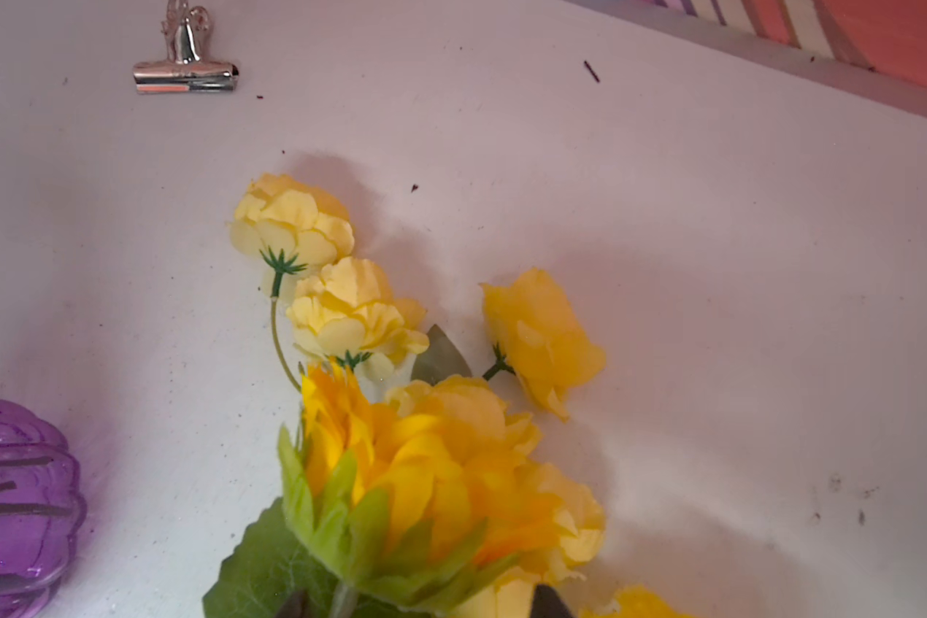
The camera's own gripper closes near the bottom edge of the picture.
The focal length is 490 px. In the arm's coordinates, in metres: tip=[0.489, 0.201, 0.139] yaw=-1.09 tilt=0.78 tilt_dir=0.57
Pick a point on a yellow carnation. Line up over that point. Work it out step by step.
Yellow carnation: pixel (554, 358)
Spot straight below the gripper: (455, 555)
Offset right in the image ≈ 0.041 m
Offset up in the image ≈ 0.070 m
Image right, in the arm's axes = (cos(yaw), sin(yaw)) = (cos(-1.09), sin(-1.09)) = (0.462, -0.887)
Image up, in the arm's axes = (-sin(yaw), cos(yaw)) = (0.887, 0.462)
Move = offset right × image right + offset up × image up = 0.041 × (0.462, -0.887) + 0.070 × (0.887, 0.462) = (0.081, -0.004) m
Target = tip + move = (0.489, 0.201) + (0.081, -0.004) = (0.570, 0.197) m
Distance to move = √(0.081² + (-0.004)²) = 0.081 m
Lined up to begin with (within 0.02 m)? 0.081 ≥ 0.02, so no
